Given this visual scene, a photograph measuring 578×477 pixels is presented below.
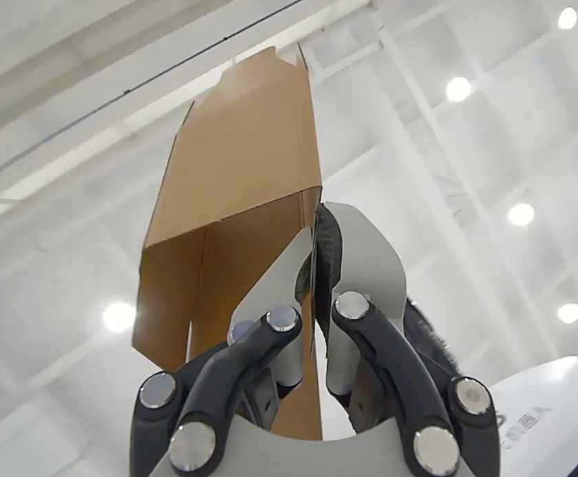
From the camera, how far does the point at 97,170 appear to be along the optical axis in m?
3.517

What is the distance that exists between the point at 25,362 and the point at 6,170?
6.830 feet

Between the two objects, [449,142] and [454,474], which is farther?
[449,142]

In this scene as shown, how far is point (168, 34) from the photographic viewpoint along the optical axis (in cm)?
306.9

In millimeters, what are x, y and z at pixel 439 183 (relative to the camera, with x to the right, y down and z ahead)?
(1655, -611, 3501)

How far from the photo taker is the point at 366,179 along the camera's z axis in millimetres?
3528

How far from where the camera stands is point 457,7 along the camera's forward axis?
309.2 cm

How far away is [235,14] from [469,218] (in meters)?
3.223

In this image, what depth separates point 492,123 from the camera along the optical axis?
335.4 cm

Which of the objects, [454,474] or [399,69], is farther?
[399,69]

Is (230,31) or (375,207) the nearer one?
(230,31)

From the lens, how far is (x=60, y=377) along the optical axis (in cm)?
389.0

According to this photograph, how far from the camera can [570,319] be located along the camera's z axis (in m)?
3.636

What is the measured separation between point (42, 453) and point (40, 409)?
23.77 inches

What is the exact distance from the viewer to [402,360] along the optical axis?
0.243ft

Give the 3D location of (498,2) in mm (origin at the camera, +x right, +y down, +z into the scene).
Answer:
(2232, -2567, 3050)

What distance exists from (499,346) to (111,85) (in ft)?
16.348
